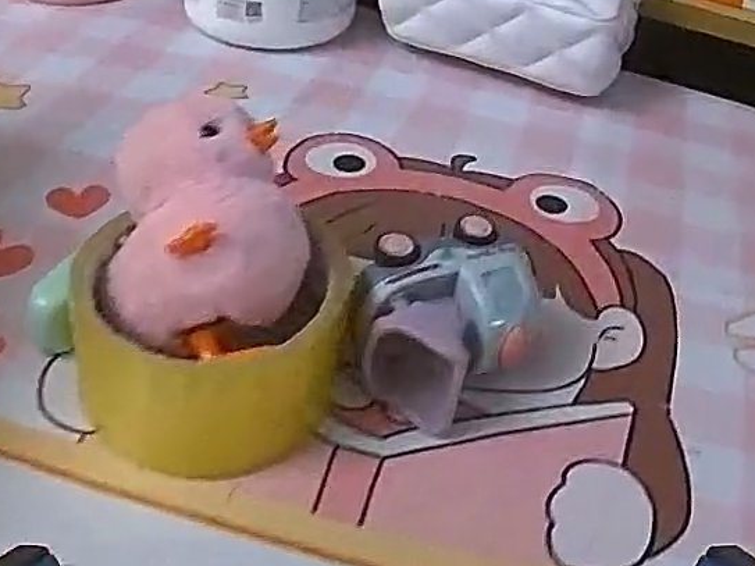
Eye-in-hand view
Input: real length of the pink plush chick at (218, 249)?
Output: I'd guess 6.0cm.
Input: Tell me the width of the pink plush chick at (218, 249) in the real world.
Output: Somewhere near 4.1cm.
